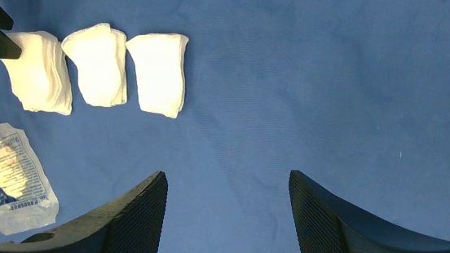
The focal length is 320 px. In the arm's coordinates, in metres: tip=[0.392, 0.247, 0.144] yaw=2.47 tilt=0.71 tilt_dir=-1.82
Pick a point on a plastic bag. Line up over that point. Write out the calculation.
Plastic bag: pixel (23, 199)
Spot straight below the gripper: (277, 128)
Offset right in the picture ≈ -0.308 m
Offset up in the picture ≈ -0.108 m
Picture right, in the arm's axes = (cos(yaw), sin(yaw)) = (cos(2.47), sin(2.47)) = (-0.783, 0.622)
Picture up, in the arm's axes = (-sin(yaw), cos(yaw)) = (-0.622, -0.783)
Move = offset right × picture right + offset up × picture up = -0.308 × (-0.783, 0.622) + (-0.108) × (-0.622, -0.783) = (0.308, -0.107) m
New position = tip + move = (0.392, 0.247) + (0.308, -0.107) = (0.700, 0.140) m
Distance to move = √(0.308² + (-0.107)²) = 0.326 m
Lined up before the move (within 0.02 m)? 0.326 ≥ 0.02, so no
